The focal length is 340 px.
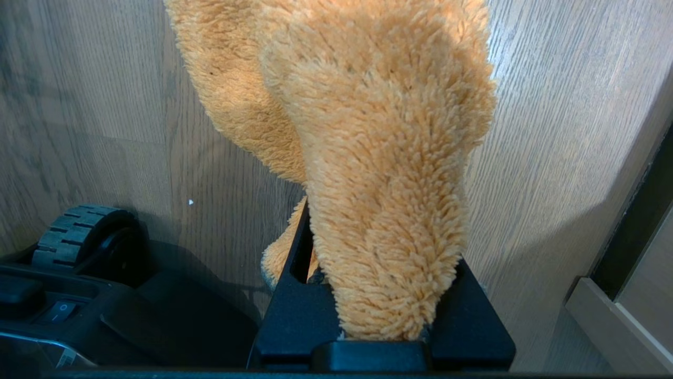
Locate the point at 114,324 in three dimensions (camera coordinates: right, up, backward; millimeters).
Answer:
(-203, -124, -303)

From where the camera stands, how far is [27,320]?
293mm

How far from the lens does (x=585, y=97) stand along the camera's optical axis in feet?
1.362

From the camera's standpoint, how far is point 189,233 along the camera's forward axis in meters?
0.512

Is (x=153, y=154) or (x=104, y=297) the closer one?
(x=104, y=297)

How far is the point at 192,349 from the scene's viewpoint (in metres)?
0.362

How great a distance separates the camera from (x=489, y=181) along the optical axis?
0.460 m

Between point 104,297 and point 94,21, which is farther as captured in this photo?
point 94,21

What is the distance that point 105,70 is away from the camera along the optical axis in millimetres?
428

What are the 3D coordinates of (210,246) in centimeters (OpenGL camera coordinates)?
(-19.5, -8.9, -51.7)

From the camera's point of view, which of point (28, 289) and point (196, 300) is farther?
point (196, 300)

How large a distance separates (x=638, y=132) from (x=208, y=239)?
0.609 metres

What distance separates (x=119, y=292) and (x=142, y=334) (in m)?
0.050

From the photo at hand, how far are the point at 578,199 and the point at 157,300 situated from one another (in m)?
0.575

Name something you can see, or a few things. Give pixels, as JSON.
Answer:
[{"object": "fluffy orange-tan cloth", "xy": [378, 131]}]

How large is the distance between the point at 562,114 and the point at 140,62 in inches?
21.18

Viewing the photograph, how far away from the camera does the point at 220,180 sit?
47.6cm

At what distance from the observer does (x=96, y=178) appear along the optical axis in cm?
48.6
